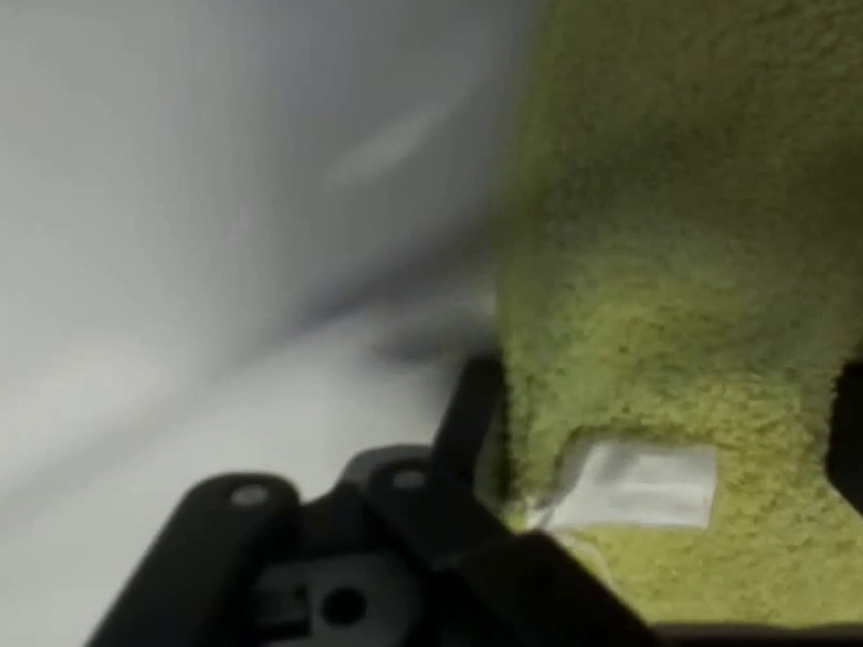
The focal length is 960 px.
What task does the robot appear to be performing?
The robot appears to be grasping or handling a cloth.
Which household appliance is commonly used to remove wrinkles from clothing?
An iron.
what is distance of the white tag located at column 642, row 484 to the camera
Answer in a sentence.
The distance from the camera to the white tag located at column 642, row 484 is 0.153m.
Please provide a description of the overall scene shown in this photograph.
A dark mechanical gripper is seen up close at the lower part of the view, next to a yellow-green, textured cloth bearing a small white label. The left side is filled by a blurry, pale grey and white surface crossed by soft shadows.
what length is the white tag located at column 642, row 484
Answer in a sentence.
The estimated length of the white tag located at column 642, row 484 is 0.027m.
